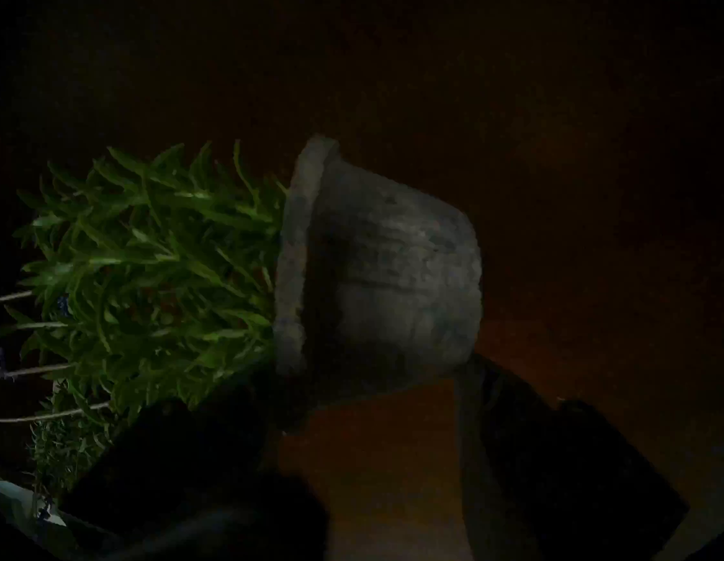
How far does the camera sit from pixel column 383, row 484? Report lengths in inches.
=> 6.3 inches.
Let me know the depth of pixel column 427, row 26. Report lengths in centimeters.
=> 15.3 centimeters.
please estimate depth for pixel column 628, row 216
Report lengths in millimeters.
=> 149 millimeters.
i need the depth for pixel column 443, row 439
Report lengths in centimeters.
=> 15.5 centimeters.
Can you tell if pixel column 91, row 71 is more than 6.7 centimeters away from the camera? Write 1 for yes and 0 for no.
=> 1
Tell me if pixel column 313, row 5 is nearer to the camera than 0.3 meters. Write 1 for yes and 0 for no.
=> 1
